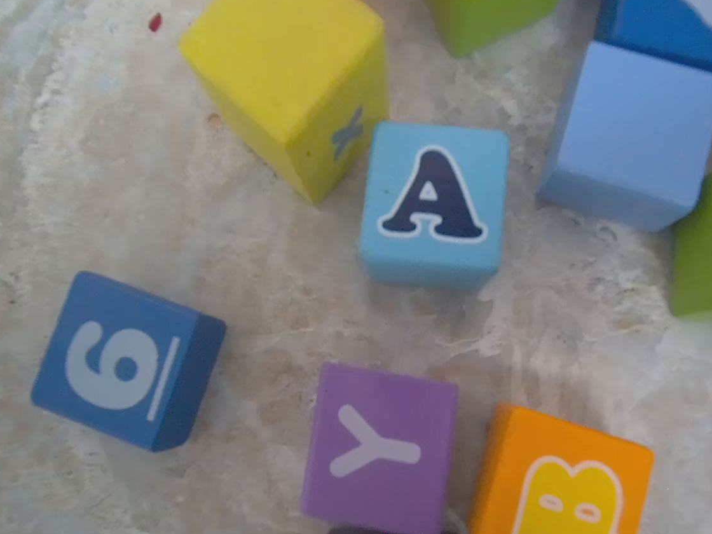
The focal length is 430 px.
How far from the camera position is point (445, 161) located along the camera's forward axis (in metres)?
0.084

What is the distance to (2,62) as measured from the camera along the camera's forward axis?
0.125m

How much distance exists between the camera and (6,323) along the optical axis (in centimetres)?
11.1

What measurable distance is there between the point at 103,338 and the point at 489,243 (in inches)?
3.12

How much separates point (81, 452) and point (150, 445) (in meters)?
0.028

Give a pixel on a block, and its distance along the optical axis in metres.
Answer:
[431,205], 0.083 metres

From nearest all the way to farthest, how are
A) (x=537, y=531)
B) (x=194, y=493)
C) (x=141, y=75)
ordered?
(x=537, y=531)
(x=194, y=493)
(x=141, y=75)

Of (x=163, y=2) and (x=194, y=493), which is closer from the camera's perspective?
(x=194, y=493)

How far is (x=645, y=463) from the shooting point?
7.0 centimetres

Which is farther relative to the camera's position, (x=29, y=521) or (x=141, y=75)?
(x=141, y=75)

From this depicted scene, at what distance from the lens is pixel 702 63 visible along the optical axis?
0.086 m

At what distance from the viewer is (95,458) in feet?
0.329

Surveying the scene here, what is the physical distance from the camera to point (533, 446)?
0.073 m

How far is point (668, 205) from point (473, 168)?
3.9 cm

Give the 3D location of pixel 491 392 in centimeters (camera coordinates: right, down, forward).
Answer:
(3.0, 2.7, 9.1)

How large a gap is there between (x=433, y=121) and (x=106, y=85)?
0.082 m

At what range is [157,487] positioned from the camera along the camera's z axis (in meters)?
0.097

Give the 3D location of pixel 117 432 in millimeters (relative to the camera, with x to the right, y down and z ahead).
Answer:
(-48, 32, 87)
